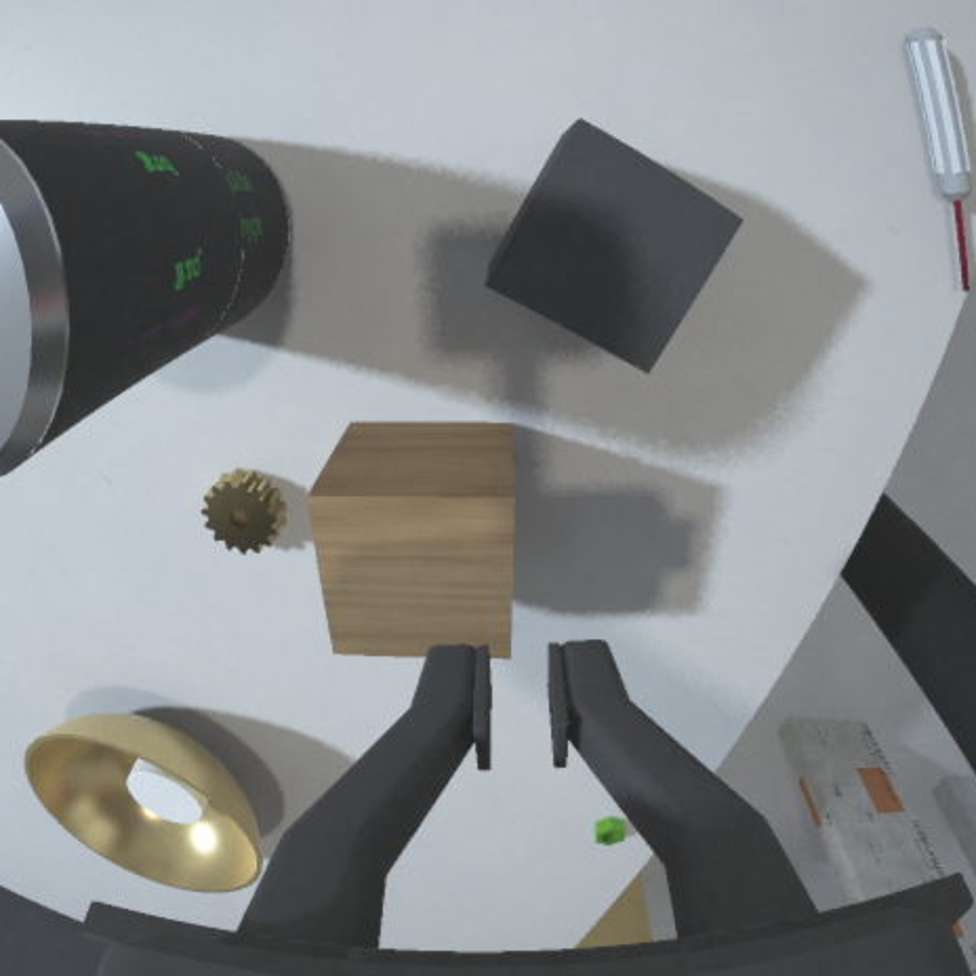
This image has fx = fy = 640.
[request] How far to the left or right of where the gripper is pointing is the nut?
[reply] 5.3 cm right
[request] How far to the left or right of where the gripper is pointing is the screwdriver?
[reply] 14.2 cm right
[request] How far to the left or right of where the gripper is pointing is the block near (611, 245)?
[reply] 2.3 cm right
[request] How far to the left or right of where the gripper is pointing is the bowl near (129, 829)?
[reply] 22.7 cm left
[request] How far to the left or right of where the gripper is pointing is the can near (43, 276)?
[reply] 7.0 cm left
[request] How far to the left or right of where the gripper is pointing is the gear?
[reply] 9.3 cm left
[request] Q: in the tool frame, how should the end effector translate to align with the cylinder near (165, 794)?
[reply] 18.0 cm left, 17.4 cm down
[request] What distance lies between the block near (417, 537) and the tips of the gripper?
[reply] 5.8 cm
